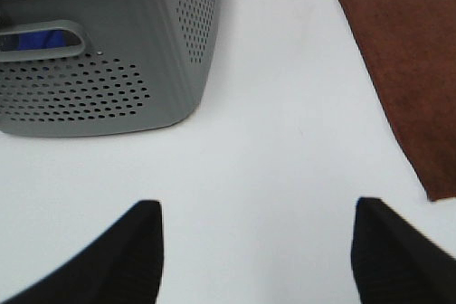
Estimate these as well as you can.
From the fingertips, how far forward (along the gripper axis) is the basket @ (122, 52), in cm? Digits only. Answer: 27.6
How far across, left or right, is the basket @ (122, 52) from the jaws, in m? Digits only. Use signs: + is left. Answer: +0.110
